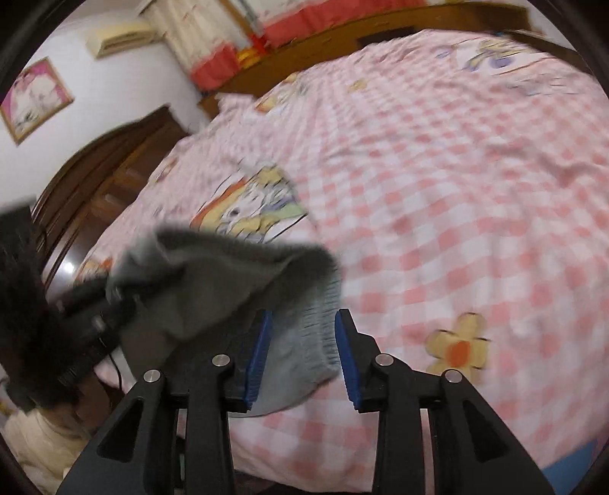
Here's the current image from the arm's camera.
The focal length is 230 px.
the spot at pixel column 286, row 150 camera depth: 39.0 centimetres
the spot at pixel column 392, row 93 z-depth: 35.4 centimetres
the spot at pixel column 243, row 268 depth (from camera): 15.9 centimetres
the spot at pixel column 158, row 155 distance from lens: 130.0 centimetres
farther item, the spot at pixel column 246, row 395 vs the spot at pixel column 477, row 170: the spot at pixel column 477, row 170
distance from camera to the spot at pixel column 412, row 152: 24.7 centimetres
